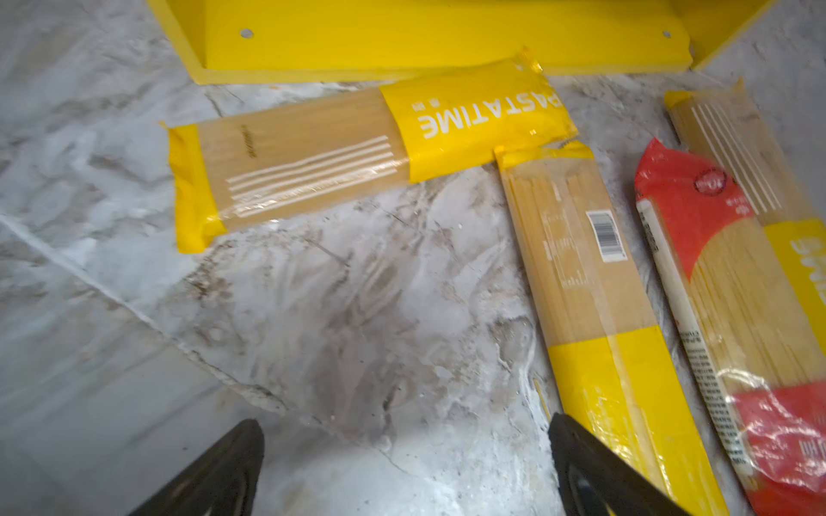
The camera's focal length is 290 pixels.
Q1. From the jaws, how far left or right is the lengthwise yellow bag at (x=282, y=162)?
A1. Left 0.080m.

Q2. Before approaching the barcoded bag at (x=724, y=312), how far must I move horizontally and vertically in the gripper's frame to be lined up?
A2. Right 0.232m, down 0.031m.

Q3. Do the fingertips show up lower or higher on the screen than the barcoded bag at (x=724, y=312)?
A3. Lower.

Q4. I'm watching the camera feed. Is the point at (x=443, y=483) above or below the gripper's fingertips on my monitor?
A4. Below.

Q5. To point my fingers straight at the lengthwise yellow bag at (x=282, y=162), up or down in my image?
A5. Up.

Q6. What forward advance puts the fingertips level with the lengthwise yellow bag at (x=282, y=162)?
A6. 0.142m.

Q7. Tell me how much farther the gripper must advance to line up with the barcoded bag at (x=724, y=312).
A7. 0.111m.

